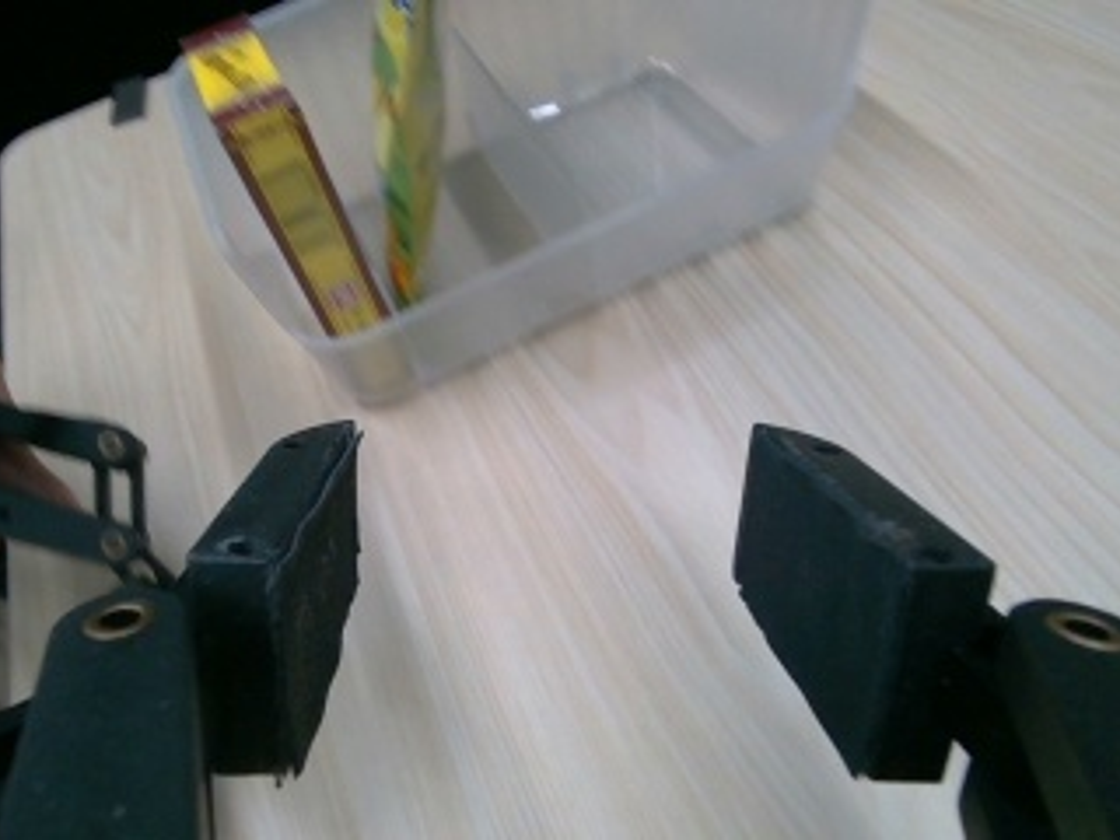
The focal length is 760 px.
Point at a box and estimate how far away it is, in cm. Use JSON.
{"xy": [281, 180], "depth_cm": 22.0}
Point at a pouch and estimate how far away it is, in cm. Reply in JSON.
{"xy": [411, 145], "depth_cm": 22.4}
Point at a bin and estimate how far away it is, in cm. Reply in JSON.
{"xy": [575, 264], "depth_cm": 27.3}
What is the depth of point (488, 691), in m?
0.235
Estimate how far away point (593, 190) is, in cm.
34.7
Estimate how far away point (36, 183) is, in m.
0.444
